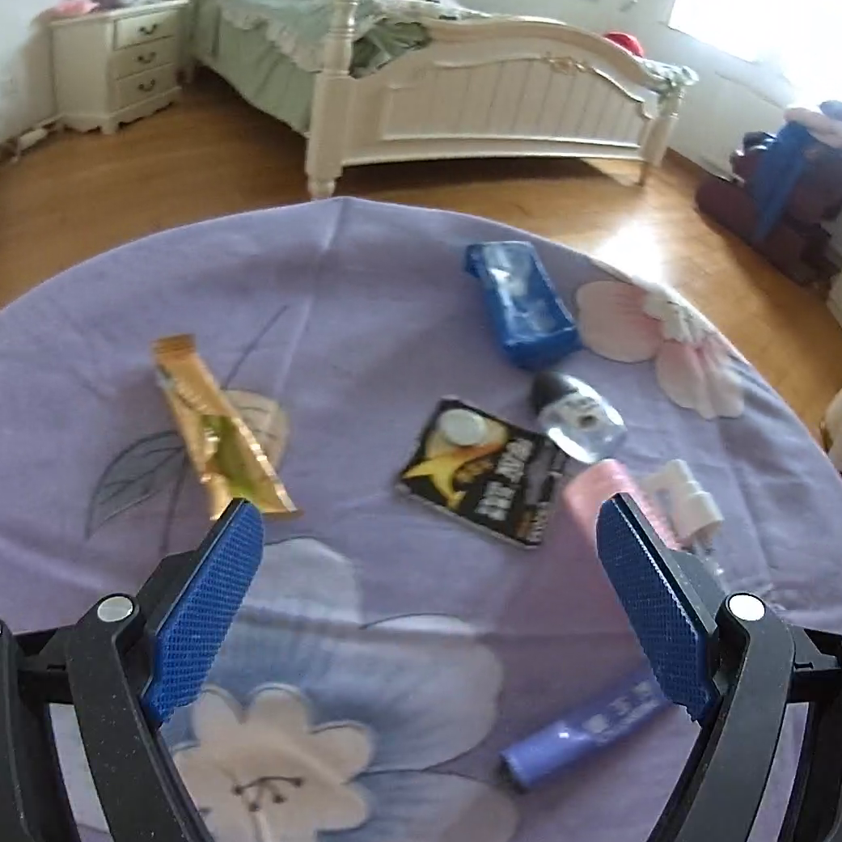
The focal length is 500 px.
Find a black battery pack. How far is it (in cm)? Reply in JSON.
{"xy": [486, 480], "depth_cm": 20.5}
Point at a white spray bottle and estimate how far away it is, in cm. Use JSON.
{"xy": [684, 500], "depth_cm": 19.6}
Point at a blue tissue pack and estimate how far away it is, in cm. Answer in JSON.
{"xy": [518, 302], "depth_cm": 27.4}
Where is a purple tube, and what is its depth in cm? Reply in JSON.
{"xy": [583, 730], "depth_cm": 12.5}
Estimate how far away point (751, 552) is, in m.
0.195
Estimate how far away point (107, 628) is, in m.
0.061
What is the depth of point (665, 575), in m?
0.079
